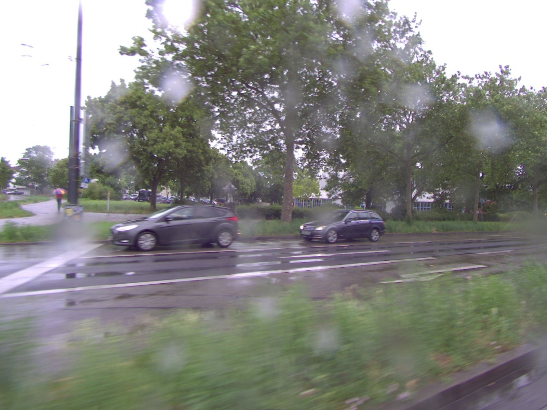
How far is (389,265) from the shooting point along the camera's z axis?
8695 millimetres

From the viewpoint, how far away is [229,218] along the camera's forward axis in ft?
39.3

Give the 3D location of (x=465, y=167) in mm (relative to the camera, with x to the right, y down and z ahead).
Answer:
(17943, -3339, 31263)

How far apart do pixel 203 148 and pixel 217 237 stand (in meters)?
23.8

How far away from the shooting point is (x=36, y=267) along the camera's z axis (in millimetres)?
6994

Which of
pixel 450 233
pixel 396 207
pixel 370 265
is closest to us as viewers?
pixel 370 265

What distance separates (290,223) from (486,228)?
21.2 meters

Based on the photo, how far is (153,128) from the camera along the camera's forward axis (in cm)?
2999

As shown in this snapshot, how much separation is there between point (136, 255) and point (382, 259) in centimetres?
680

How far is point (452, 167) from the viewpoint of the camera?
30.4 meters

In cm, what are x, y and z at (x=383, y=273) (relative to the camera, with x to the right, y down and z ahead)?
(251, 151, 764)

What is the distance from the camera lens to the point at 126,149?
103ft

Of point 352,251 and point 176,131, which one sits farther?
point 176,131

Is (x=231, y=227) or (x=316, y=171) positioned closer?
(x=231, y=227)

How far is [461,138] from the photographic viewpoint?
75.3 ft

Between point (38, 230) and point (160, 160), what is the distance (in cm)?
2436

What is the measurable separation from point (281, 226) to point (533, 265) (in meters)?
11.9

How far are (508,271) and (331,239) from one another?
29.5ft

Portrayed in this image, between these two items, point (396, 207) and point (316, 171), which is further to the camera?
point (396, 207)

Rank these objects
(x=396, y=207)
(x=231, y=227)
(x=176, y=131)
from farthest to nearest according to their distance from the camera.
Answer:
(x=396, y=207) → (x=176, y=131) → (x=231, y=227)

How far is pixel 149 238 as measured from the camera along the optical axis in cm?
1039

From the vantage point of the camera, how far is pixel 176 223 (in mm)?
10804

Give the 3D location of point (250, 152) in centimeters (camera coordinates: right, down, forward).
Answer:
(-133, -288, 1935)
